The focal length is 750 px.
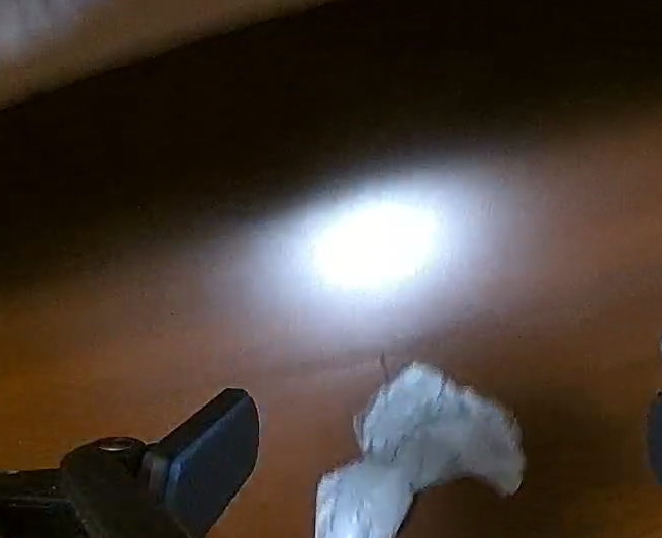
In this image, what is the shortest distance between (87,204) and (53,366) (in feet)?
0.32

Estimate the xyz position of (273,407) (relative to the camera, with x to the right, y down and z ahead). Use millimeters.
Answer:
(-33, 76, 418)

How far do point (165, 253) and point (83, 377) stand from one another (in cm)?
9.0

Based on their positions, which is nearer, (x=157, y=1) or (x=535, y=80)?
(x=157, y=1)

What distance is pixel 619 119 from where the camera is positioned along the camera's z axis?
1.304 ft

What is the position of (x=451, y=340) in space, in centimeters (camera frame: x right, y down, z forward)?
(6.4, 3.9, 40.6)

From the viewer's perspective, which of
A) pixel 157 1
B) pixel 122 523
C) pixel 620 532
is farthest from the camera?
pixel 620 532

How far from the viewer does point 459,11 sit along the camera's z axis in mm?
409

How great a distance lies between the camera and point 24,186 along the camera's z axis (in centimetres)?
44.0

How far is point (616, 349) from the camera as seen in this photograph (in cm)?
39.4

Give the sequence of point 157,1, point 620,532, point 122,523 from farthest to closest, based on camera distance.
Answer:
point 620,532 → point 157,1 → point 122,523

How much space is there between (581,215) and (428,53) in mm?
125

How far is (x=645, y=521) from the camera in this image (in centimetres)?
38.6

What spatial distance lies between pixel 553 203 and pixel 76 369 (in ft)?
0.96

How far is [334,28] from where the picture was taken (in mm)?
418

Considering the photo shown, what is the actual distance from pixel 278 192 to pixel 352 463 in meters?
0.15

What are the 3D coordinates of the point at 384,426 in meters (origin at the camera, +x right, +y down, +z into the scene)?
(0.028, 0.085, 0.405)

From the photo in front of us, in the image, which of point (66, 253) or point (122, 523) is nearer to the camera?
point (122, 523)

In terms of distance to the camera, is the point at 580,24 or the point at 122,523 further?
the point at 580,24

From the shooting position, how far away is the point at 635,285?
1.294 ft

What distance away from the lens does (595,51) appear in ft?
1.31

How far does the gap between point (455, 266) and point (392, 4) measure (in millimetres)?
153

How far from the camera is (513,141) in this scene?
1.328 ft
